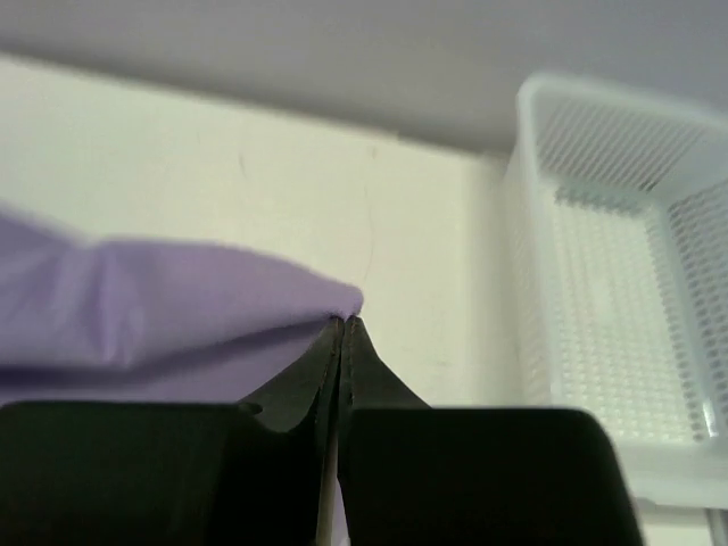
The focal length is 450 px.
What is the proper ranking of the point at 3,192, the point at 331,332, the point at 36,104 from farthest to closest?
the point at 36,104
the point at 3,192
the point at 331,332

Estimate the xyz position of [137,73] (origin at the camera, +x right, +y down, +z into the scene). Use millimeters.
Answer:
(-224, -204, 435)

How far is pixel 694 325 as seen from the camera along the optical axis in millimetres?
448

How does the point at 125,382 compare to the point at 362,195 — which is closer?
the point at 125,382

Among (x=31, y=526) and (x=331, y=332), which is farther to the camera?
(x=331, y=332)

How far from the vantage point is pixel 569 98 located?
41.0 cm

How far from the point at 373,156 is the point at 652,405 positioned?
0.365 meters

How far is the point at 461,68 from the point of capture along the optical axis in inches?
16.06

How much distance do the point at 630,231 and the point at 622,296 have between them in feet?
0.287

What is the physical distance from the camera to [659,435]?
404mm

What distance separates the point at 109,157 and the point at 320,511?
435 mm

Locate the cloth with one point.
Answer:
[171,302]

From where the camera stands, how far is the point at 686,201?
0.485 metres

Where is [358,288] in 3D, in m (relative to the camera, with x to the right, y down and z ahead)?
(-0.005, 0.008, 0.402)

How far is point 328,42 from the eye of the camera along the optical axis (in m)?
0.393

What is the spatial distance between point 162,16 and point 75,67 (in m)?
0.123

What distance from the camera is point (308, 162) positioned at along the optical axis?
0.451 m

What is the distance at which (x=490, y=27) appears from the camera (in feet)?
1.215
